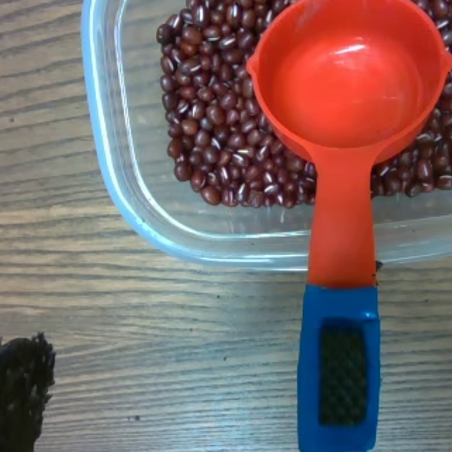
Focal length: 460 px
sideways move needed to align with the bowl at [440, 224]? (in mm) right by 51 mm
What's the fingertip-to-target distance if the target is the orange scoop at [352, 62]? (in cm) 11.4 cm
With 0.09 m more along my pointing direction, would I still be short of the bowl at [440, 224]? nope
